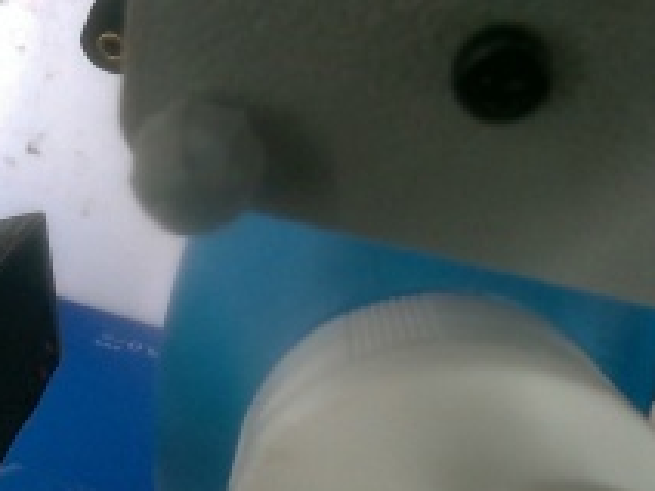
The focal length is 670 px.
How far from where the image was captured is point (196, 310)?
0.10 metres

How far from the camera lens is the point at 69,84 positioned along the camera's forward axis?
0.33 m

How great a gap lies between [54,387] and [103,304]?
0.09 meters

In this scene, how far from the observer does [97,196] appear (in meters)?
0.35

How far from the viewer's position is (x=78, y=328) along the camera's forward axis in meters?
0.34

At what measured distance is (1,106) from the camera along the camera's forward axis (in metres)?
0.33

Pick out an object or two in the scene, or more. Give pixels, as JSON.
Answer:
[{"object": "white cap", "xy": [446, 446]}]

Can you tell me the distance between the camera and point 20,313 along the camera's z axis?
0.350ft

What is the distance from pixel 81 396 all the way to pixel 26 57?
173mm

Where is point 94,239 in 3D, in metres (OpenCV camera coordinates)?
(-0.128, -0.003, 0.359)

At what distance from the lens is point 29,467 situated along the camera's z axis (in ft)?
0.79

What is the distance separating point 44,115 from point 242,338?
29.0 cm

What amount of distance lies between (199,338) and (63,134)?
0.923 feet

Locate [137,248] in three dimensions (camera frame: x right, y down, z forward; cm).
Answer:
(-10.5, 0.1, 36.3)

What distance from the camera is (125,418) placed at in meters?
0.29
